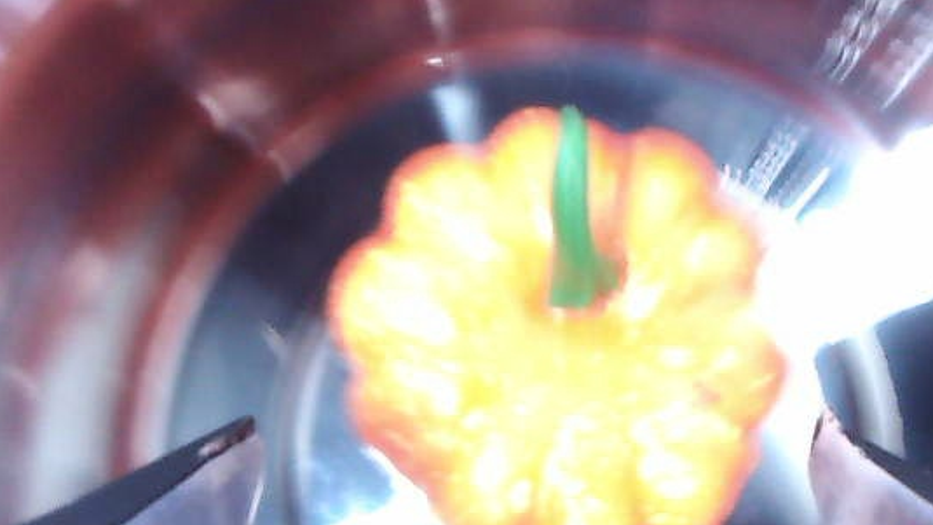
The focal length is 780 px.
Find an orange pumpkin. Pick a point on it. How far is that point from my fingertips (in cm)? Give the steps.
Where the fingertips would meet: pixel (538, 438), depth: about 13.4 cm
Orange pumpkin: pixel (569, 368), depth: about 12.4 cm
Ahead = object depth - fingertip depth = 12.4 - 13.4 = -1.0 cm
Right of the fingertips: about 0.5 cm
Down from the fingertips: about -1.3 cm
Total distance = sqrt(ahead^2 + right^2 + down^2) = sqrt((-1.0)^2 + 0.5^2 + (-1.3)^2) = 1.7 cm
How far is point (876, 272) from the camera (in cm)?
18.4
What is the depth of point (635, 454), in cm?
12.0
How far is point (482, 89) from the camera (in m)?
0.19
